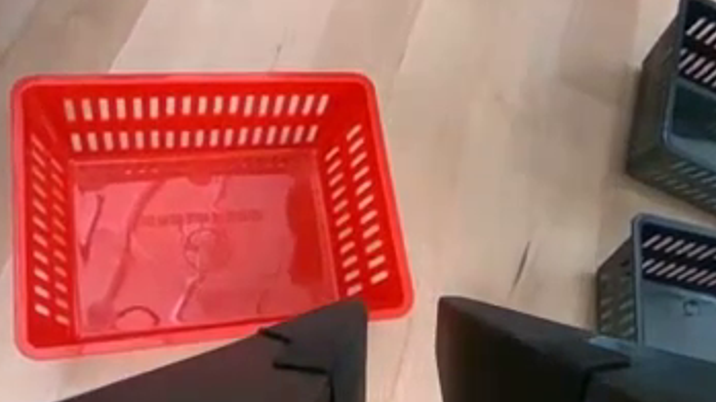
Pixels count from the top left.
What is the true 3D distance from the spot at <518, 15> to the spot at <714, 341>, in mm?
Straight-line distance, the spot at <518, 15> to the spot at <714, 341>: 251 millimetres.

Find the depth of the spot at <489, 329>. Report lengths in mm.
The z-distance from the camera to the spot at <489, 329> is 84 millimetres.

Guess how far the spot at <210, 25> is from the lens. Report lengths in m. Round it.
Measured from the camera, the spot at <210, 25> is 0.40 metres away.

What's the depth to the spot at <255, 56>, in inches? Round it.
The z-distance from the camera to the spot at <255, 56> is 16 inches.

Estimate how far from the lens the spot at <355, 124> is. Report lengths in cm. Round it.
Relative to the camera, the spot at <355, 124> sits at a depth of 33 centimetres.

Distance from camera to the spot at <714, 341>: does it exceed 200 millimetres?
yes

